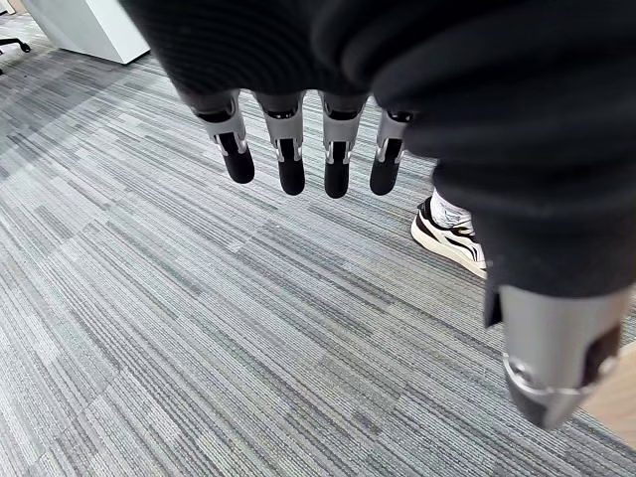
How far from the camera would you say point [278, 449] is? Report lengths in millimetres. Approximately 483 mm.
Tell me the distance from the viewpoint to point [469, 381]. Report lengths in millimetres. 500 mm from the camera.
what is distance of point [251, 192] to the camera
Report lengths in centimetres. The depth is 84.5 cm.
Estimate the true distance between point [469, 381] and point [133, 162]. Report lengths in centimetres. Close to 112.4 cm.
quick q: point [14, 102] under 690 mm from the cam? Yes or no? no
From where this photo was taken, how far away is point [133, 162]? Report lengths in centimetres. 100.0 cm or so.
